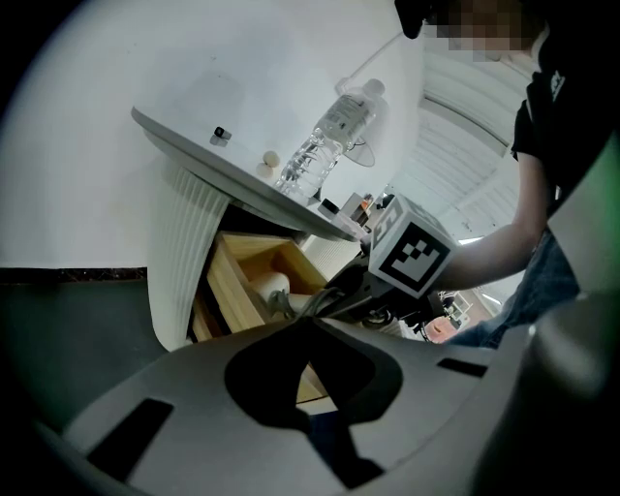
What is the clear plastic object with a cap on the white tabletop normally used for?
It is normally used for holding water or another drink.
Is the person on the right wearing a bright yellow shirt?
No, it's black.
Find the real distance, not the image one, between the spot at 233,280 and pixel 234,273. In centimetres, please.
Around 1cm.
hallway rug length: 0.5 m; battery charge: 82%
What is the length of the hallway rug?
0.5 m
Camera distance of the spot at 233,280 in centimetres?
Depth: 18cm.
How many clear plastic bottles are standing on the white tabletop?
One bottle.
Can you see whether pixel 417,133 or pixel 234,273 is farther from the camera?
It would be pixel 417,133.
